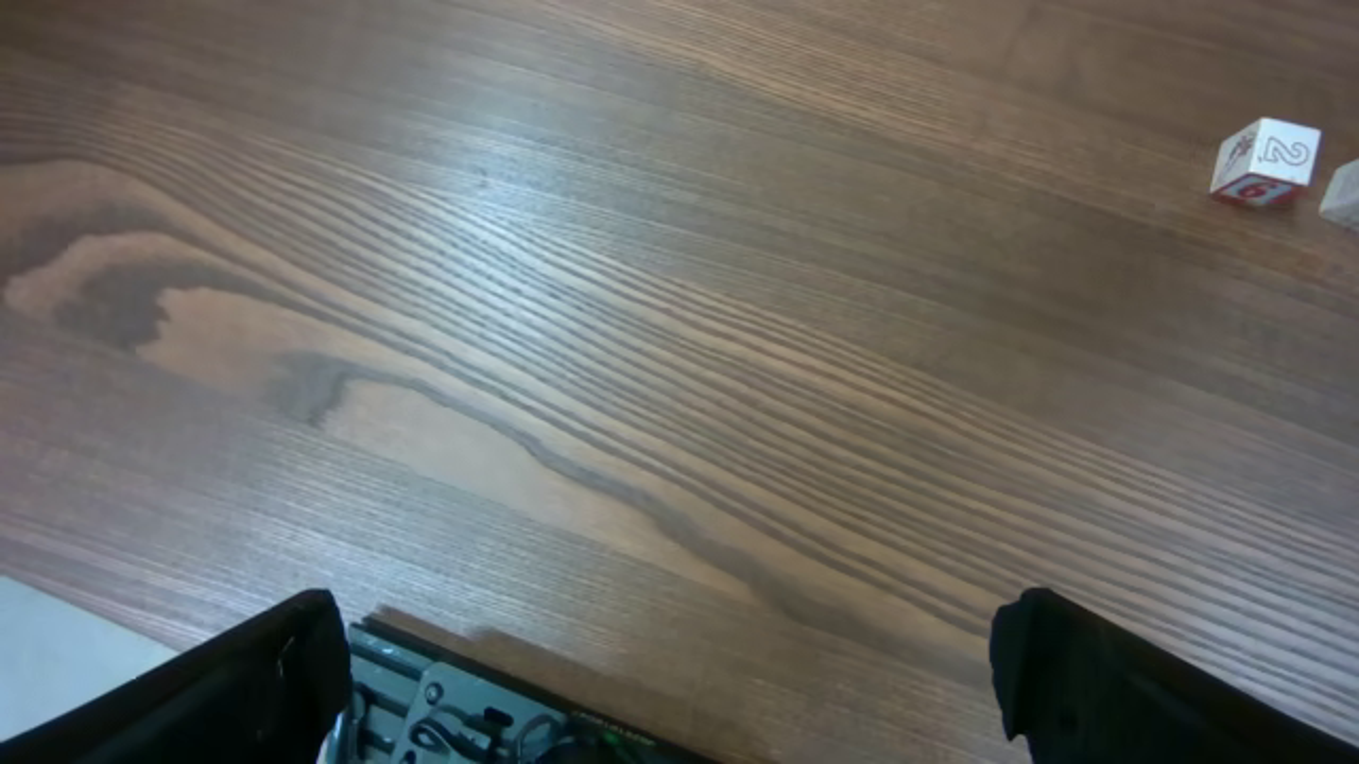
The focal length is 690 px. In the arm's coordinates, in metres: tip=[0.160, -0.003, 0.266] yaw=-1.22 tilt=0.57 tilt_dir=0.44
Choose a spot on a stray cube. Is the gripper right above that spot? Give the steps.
Stray cube: pixel (1266, 155)
Where the gripper would land: (708, 505)
Gap right in the picture ≈ 0.280 m
Gap up in the picture ≈ 0.179 m
Picture right, in the arm's axes = (cos(yaw), sin(yaw)) = (cos(-1.22), sin(-1.22)) = (0.344, -0.939)
Picture up, in the arm's axes = (-sin(yaw), cos(yaw)) = (0.939, 0.344)
Move = gap right · picture right + gap up · picture up = 0.280 · (0.344, -0.939) + 0.179 · (0.939, 0.344) = (0.264, -0.201) m
Goal = tip + move = (0.160, -0.003) + (0.264, -0.201) = (0.424, -0.204) m
Distance to move = √(0.264² + (-0.201)²) = 0.332 m
Lined up (within 0.02 m)? 0.332 ≥ 0.02, so no
